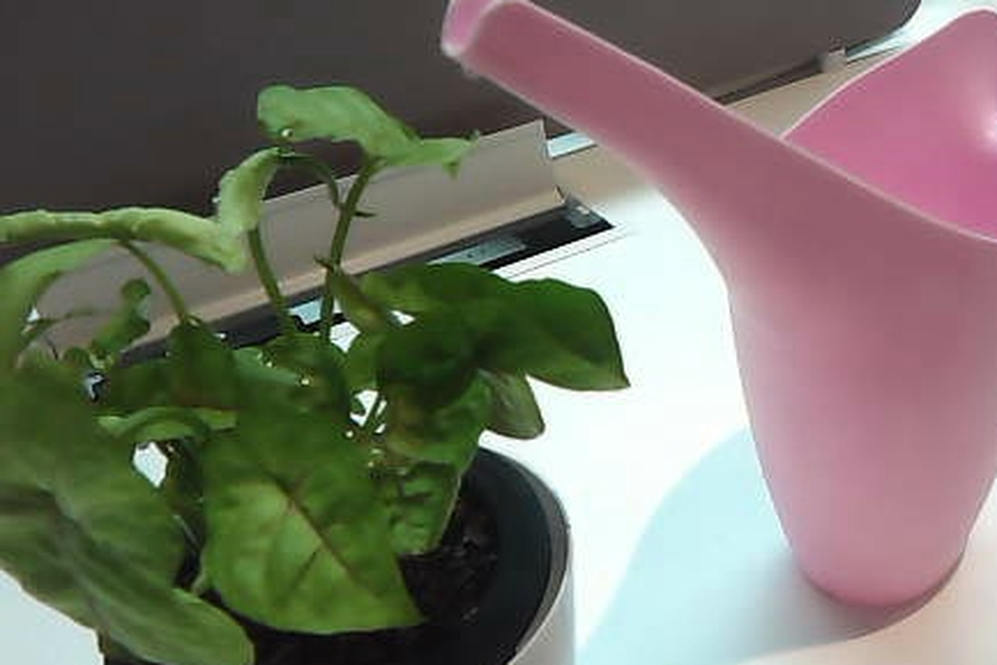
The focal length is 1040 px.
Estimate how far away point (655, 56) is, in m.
0.861
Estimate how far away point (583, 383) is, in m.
0.274
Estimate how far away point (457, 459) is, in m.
0.247
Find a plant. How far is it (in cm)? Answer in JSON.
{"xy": [316, 456], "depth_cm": 22.8}
